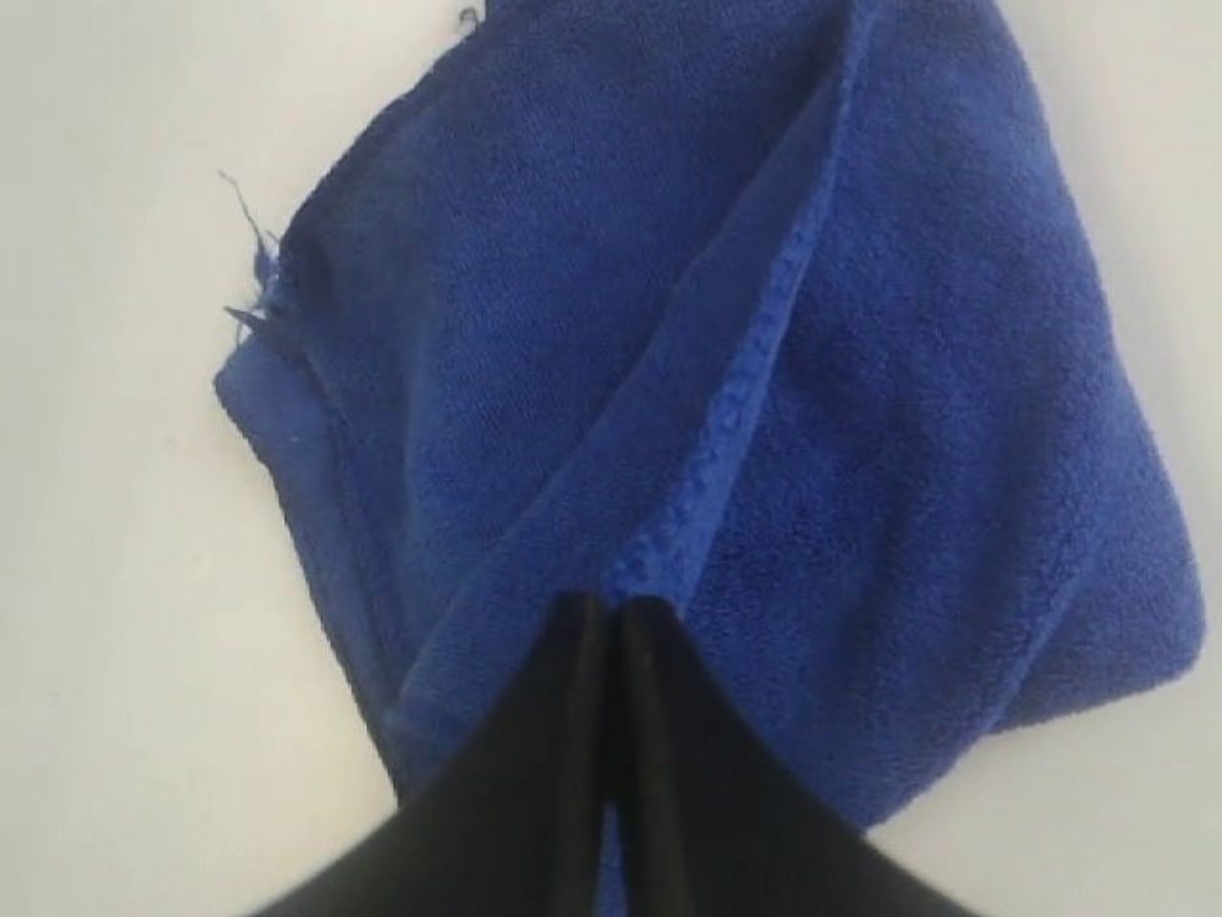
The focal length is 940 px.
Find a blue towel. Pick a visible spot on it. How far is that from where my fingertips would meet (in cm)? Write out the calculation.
Where the fingertips would meet: at (604, 668), depth ≈ 12.0 cm
Blue towel: at (697, 304), depth ≈ 17.5 cm
Ahead = object depth - fingertip depth = 17.5 - 12.0 = 5.5 cm
Right of the fingertips ≈ 1.7 cm
Down from the fingertips ≈ -5.3 cm
Straight-line distance = √(ahead² + right² + down²) = √(5.5² + 1.7² + (-5.3)²) = 7.8 cm
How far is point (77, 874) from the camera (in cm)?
23.7
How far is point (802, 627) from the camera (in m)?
0.170
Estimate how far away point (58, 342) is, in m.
0.263
